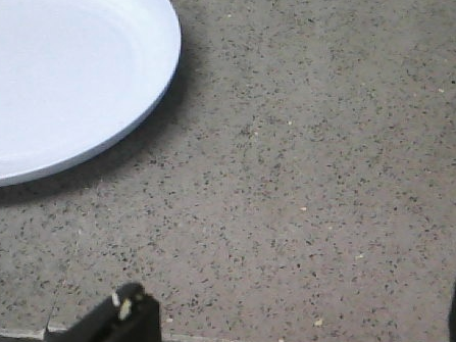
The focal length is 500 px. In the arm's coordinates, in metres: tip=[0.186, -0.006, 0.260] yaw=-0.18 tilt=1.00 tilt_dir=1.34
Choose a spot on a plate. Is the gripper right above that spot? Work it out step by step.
Plate: pixel (76, 39)
Where the gripper would land: below the picture
Offset right in the picture ≈ -0.158 m
Offset up in the picture ≈ 0.270 m
Picture right, in the arm's axes = (cos(yaw), sin(yaw)) = (cos(-0.18), sin(-0.18)) = (0.984, -0.179)
Picture up, in the arm's axes = (-sin(yaw), cos(yaw)) = (0.179, 0.984)
Move = offset right × picture right + offset up × picture up = -0.158 × (0.984, -0.179) + 0.270 × (0.179, 0.984) = (-0.107, 0.294) m
Target = tip + move = (0.186, -0.006) + (-0.107, 0.294) = (0.079, 0.288) m
Distance to move = √((-0.107)² + 0.294²) = 0.313 m
Lined up (within 0.02 m)? 0.313 ≥ 0.02, so no
